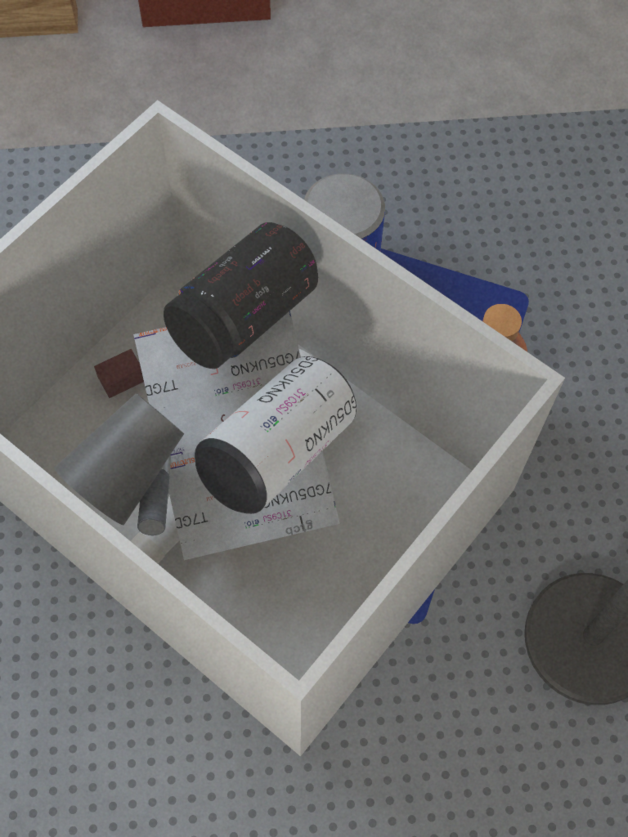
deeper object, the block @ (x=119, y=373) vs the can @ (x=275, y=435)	The block.
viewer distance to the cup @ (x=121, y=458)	831 mm.
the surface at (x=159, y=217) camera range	1030 mm.
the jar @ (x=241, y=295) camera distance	844 mm.
